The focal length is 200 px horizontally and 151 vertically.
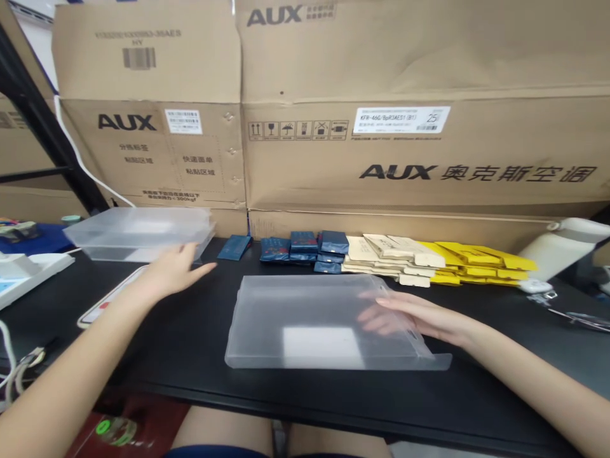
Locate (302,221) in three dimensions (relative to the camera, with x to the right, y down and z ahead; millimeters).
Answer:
(-9, -24, 497)

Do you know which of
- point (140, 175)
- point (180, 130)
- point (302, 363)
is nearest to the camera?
point (302, 363)

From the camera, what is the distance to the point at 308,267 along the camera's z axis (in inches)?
17.32

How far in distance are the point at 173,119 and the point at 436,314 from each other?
59.2 cm

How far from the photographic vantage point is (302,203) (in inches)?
18.14

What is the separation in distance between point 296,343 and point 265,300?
82mm

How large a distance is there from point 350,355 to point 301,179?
396mm

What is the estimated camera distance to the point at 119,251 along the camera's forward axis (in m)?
0.402

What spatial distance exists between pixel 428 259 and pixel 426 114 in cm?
33.1

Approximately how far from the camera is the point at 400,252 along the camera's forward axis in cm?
41.8

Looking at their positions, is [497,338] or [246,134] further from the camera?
[246,134]

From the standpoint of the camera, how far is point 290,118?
360 mm

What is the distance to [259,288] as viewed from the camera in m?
0.301

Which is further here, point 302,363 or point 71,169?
point 71,169

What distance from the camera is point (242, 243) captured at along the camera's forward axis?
48.7cm

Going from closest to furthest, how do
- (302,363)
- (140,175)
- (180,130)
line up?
(302,363) → (180,130) → (140,175)

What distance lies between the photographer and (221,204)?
0.465 metres

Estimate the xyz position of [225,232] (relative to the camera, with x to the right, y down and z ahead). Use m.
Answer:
(-0.222, 0.012, 0.531)

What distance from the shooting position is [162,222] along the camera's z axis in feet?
1.452

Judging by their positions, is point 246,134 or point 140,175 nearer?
point 246,134

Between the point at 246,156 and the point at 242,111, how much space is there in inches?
3.84

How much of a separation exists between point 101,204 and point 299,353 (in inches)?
25.09

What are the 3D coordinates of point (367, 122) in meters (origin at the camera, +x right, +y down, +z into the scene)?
(0.104, -0.241, 0.365)
